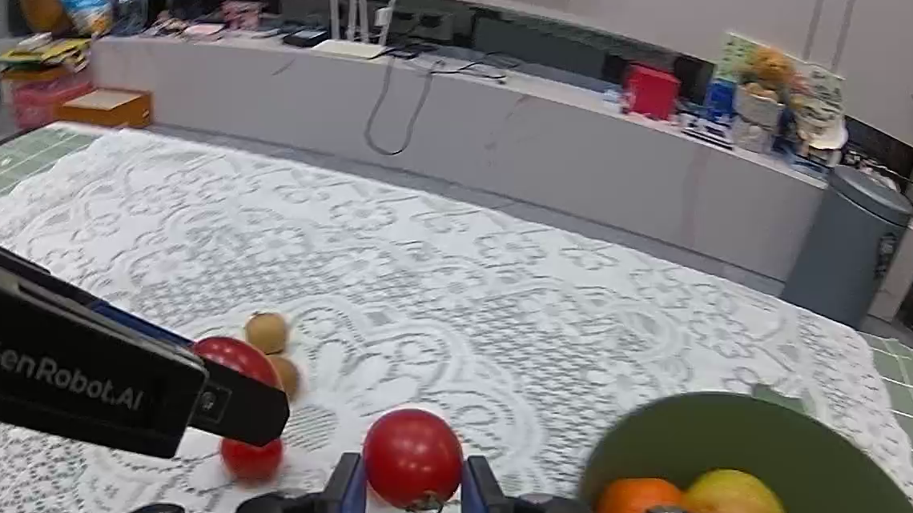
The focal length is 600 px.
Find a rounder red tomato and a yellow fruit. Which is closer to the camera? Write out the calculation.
Rounder red tomato: pixel (408, 451), depth ≈ 14.2 cm
Yellow fruit: pixel (729, 498), depth ≈ 23.8 cm
Comparison: 14.2 < 23.8
Closer to the camera: rounder red tomato
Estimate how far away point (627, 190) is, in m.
1.498
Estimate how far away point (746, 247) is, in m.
1.454
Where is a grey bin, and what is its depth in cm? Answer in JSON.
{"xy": [862, 216], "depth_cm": 108.2}
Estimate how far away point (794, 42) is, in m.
1.317
